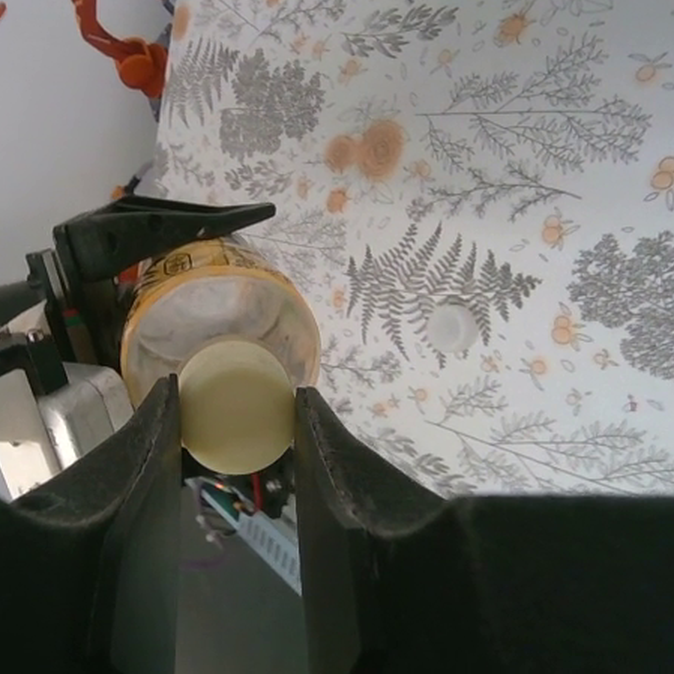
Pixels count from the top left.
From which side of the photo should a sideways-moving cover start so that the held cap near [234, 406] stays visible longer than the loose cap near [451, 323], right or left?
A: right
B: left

A

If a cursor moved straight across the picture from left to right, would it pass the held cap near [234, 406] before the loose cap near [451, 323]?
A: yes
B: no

A

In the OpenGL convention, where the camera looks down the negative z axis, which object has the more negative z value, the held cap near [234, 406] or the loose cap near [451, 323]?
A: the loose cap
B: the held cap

A

